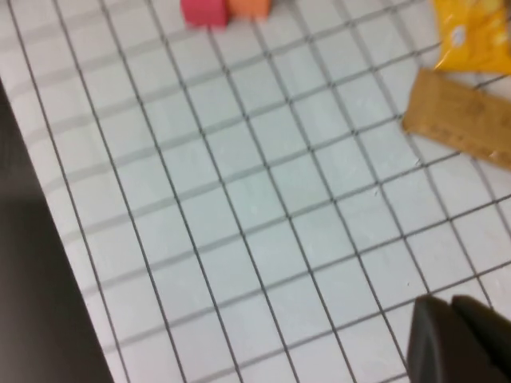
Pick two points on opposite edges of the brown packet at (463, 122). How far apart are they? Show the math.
Actual size ≈ 5.1 cm
Endpoints: (454, 148), (475, 90)
Size in pixels = sqrt((475 - 454)^2 + (148 - 90)^2) = 62 px
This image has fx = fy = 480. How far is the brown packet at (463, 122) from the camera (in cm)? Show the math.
Depth = focal length * actual size / size in pixels = 480 * 5.1 / 62 = 39.5 cm
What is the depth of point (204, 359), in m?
0.378
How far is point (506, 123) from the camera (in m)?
0.391
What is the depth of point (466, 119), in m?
0.392
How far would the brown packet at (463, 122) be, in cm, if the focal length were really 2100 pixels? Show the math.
Depth = focal length * actual size / size in pixels = 2100 * 5.1 / 62 = 172.7 cm
